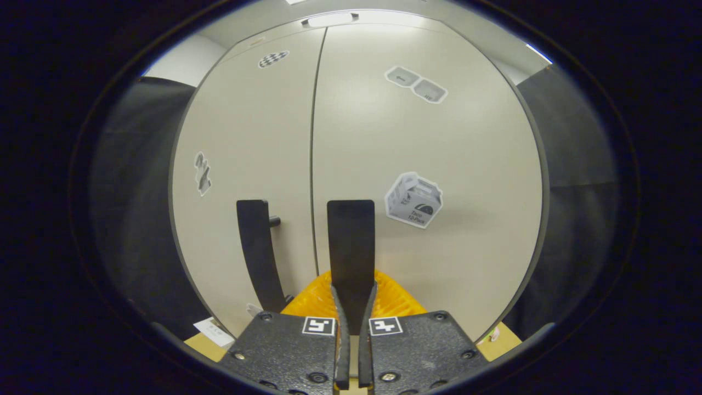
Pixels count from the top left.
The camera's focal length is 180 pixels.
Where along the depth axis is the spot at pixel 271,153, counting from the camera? Approx. 147 mm
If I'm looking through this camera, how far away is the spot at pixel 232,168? Approx. 153 mm
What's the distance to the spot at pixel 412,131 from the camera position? Approx. 132 mm
